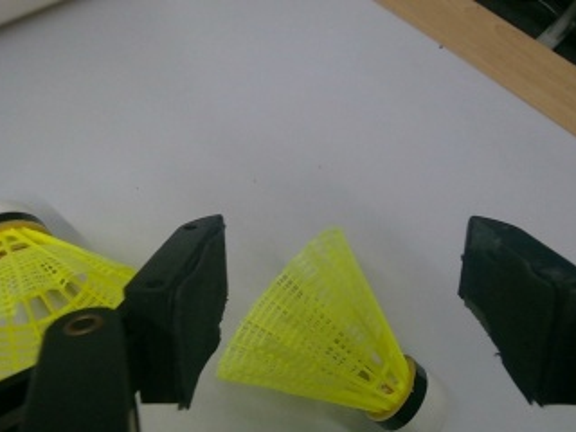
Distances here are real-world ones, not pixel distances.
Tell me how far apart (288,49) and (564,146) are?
0.18 m

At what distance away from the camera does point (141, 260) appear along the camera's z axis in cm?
17.3

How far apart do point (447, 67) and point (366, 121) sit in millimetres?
77

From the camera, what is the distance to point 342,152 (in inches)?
8.25

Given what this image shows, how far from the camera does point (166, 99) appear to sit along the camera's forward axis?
0.21 metres

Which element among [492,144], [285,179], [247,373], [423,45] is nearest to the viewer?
[247,373]

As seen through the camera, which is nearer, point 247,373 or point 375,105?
point 247,373

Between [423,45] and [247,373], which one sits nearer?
[247,373]

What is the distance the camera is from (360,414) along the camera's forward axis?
153 millimetres

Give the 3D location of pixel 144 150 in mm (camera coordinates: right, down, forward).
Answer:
(-71, -33, 198)

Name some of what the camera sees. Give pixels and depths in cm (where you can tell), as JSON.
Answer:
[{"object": "white table", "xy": [245, 116], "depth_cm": 21.4}, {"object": "yellow shuttlecock", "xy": [326, 339]}]

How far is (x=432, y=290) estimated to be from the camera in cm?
17.9

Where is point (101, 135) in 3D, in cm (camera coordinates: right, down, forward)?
(-9.2, -4.0, 20.0)

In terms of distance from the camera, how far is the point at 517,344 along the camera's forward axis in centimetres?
7.7

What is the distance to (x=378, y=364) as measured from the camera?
0.14 metres

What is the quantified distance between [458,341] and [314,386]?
2.84 inches

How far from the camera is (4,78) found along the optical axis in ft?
0.69

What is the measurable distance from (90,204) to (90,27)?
116 mm
